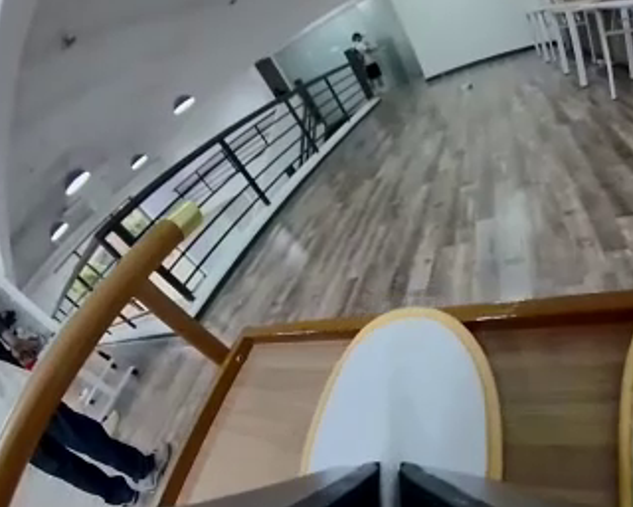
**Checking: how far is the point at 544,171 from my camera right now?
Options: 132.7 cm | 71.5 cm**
132.7 cm

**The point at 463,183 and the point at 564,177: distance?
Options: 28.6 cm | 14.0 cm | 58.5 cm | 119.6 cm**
58.5 cm

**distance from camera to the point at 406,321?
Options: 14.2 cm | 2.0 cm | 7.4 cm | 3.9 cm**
14.2 cm

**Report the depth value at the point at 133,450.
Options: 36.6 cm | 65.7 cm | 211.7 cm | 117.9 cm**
117.9 cm

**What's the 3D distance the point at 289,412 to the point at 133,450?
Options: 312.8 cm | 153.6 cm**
153.6 cm

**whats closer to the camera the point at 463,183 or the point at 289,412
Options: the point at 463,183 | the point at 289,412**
the point at 289,412

